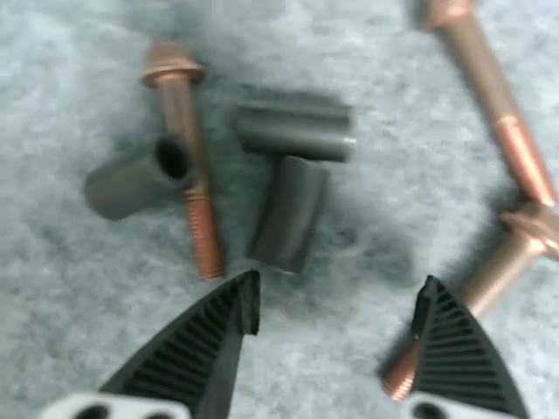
Prompt: What's the difference between how far pixel [106, 288] is and how far pixel [156, 190] is from the camera? (Unit: mm)
Response: approx. 21 mm

Prompt: Distance, pixel [55, 285] to pixel [98, 50]? (Unit: mm)
Response: approx. 80 mm

Prompt: How far from the camera would you say pixel [98, 50] is? (Unit: mm)
Response: approx. 132 mm

Prompt: how far away is pixel [418, 312] from the camera in this shot
(Unit: mm)
Response: approx. 109 mm

Prompt: the depth at pixel [104, 308]? (Unit: mm)
Response: approx. 130 mm

Prompt: what depth is pixel [55, 285] at
(Unit: mm)
Response: approx. 131 mm

Prompt: What's the distance to pixel [350, 141] from the camera position? (Unit: mm)
Response: approx. 115 mm

Prompt: I want to know how far pixel [106, 288] is from pixel [156, 190]. (Unit: mm)
Response: approx. 44 mm

